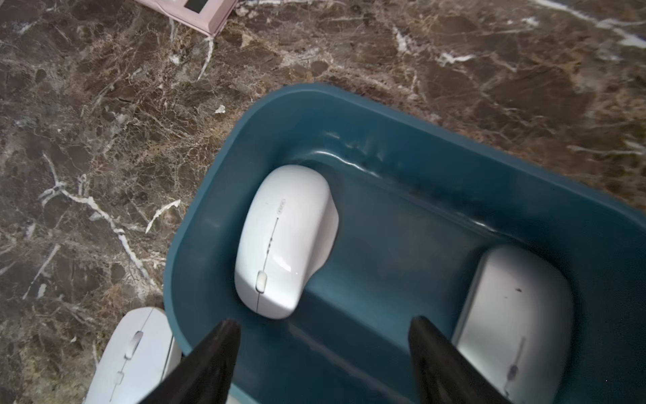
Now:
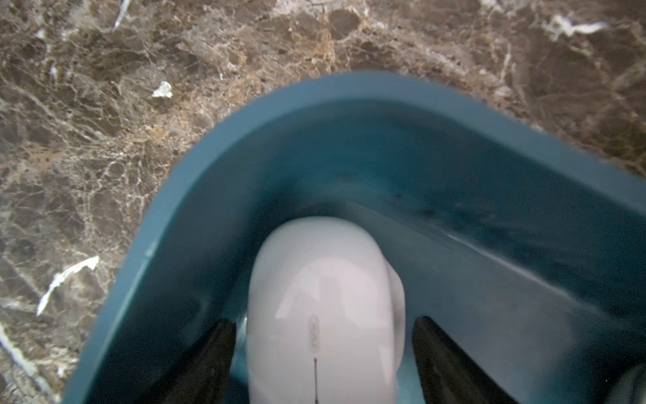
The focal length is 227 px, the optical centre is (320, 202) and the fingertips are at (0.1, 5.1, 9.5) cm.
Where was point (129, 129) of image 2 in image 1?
[201, 131]
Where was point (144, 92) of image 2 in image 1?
[210, 111]
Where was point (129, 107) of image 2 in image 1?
[202, 119]
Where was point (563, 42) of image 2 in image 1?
[448, 67]
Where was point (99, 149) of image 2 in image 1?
[185, 142]
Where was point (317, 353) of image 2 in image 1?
[280, 215]
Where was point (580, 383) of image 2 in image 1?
[471, 269]
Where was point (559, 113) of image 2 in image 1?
[448, 106]
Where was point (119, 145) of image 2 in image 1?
[196, 139]
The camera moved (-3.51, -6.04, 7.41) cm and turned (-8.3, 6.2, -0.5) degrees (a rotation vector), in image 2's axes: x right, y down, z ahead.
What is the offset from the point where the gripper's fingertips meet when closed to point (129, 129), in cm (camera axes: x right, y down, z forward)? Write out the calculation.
Same point in image 1: (201, 131)
Lens distortion: small
With the camera's turn undone = (201, 131) rotated by (8.3, -6.2, 0.5) degrees = (160, 85)
Disparity in y = 85 - 129 = -44 px
Pixels from centre = 85 - 202 = -117 px
Depth = (focal length · move down - pixels from centre · move ahead) / disparity = (227 · (-6.04) - (-117) · 7.41) / (-44) = (-1371.08 - (-866.97)) / (-44) = -504.11 / (-44) = 11.5 cm
Right of the camera ≈ -9.7 cm
Down from the camera ≈ -3.4 cm
From the fingertips = (right, down, depth) - fingertips = (-9.7, -3.4, 11.5) - (0.1, 5.1, 9.5) = (-9.8, -8.5, 2.0) cm
Between the fingers? no
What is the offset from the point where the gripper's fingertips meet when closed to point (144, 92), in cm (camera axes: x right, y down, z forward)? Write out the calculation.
Same point in image 1: (210, 111)
Lens distortion: small, but non-square pixels can throw off triangulation
Depth by eye ≈ 12.4 cm
Right of the camera ≈ -9.7 cm
Down from the camera ≈ -5.7 cm
From the fingertips = (right, down, depth) - fingertips = (-9.7, -5.7, 12.4) - (0.1, 5.1, 9.5) = (-9.8, -10.8, 2.9) cm
Between the fingers? no
